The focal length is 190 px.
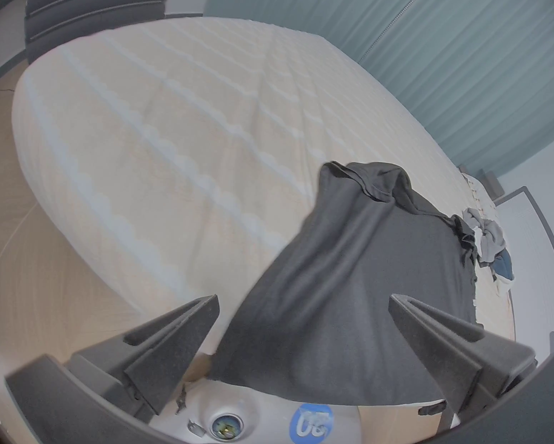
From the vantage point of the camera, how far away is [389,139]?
41.4 cm

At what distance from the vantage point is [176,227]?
13.7 cm

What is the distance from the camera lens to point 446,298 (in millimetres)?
246

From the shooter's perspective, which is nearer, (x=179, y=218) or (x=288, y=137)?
(x=179, y=218)

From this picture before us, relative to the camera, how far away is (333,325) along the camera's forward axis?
15.0 centimetres

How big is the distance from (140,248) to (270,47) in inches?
20.89

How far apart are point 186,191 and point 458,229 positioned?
623 millimetres

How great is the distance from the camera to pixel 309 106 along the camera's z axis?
0.293 meters

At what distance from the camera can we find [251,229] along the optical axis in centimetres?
16.3

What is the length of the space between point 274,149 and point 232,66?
19.7cm

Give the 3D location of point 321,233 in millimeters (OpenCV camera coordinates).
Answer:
(43, 12, 178)

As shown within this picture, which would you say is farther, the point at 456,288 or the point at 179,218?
the point at 456,288

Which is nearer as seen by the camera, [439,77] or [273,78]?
[273,78]

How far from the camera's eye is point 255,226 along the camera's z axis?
16.6 cm

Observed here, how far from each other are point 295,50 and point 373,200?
1.767 ft

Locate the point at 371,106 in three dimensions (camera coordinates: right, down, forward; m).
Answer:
(0.299, -0.375, 0.483)

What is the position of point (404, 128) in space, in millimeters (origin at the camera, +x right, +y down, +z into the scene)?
(494, -364, 570)

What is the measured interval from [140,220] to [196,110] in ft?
0.462

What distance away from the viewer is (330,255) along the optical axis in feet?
0.573

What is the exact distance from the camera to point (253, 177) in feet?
0.607

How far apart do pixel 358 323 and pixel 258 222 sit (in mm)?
139

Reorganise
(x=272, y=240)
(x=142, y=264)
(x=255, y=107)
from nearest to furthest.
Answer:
(x=142, y=264)
(x=272, y=240)
(x=255, y=107)

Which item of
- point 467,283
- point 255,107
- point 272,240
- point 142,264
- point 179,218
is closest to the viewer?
point 142,264
